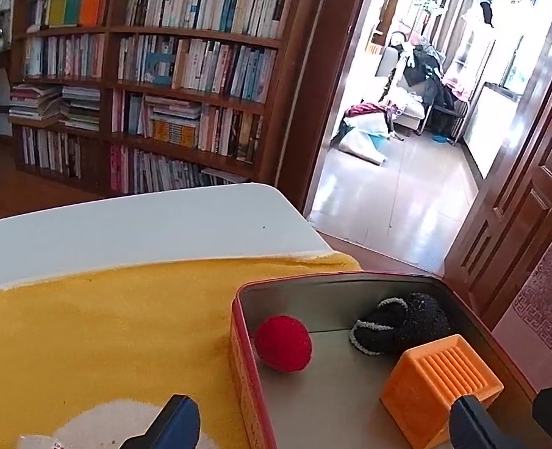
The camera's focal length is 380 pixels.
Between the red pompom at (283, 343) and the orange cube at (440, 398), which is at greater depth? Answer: I'd go with the red pompom.
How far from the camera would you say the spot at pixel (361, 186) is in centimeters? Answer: 245.1 cm or so.
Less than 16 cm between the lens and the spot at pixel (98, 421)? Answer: Nope
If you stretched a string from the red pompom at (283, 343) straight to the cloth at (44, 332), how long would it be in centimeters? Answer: approx 19.8 cm
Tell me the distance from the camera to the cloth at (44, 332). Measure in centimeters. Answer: It's 25.6 cm away.
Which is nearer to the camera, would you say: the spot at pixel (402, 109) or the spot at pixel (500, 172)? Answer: Closer: the spot at pixel (500, 172)
